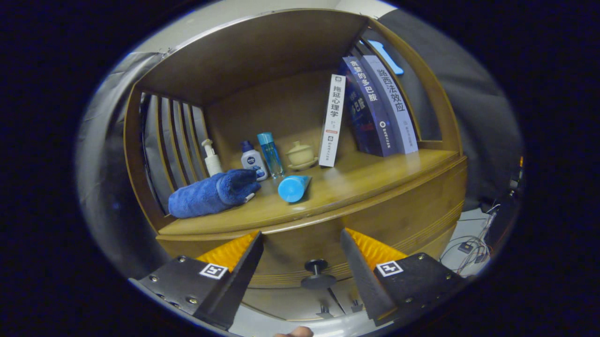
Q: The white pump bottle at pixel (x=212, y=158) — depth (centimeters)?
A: In camera coordinates, the white pump bottle at pixel (x=212, y=158) has a depth of 38 cm.
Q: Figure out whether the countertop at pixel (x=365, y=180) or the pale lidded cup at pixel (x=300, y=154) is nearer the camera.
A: In the depth comparison of the pale lidded cup at pixel (x=300, y=154) and the countertop at pixel (x=365, y=180), the closer one is the countertop.
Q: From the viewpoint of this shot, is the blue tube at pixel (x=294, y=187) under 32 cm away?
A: Yes.
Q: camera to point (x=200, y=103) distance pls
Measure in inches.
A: Point (x=200, y=103) has a depth from the camera of 16 in.
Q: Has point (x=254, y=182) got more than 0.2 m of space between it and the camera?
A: Yes.
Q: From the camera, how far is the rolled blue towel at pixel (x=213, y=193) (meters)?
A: The rolled blue towel at pixel (x=213, y=193) lies at roughly 0.20 m from the camera.
